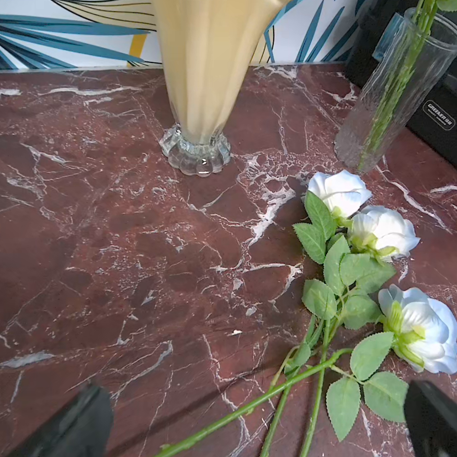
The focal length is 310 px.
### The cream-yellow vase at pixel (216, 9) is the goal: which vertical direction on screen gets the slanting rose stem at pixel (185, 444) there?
up

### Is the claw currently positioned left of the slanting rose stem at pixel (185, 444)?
no

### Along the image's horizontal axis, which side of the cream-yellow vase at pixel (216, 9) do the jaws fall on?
right

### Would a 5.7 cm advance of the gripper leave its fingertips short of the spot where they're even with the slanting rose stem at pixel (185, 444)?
yes

